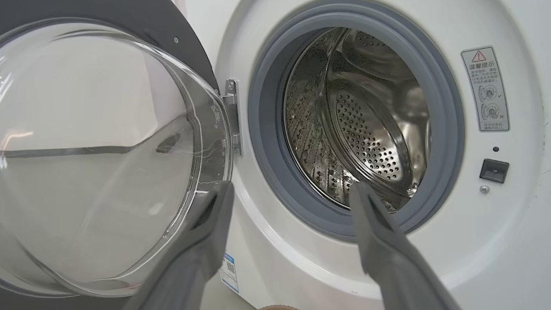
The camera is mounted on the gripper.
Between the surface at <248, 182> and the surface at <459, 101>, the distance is 0.376 m.
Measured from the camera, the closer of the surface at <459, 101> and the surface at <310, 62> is the surface at <459, 101>.
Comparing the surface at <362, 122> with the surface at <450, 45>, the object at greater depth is the surface at <362, 122>.
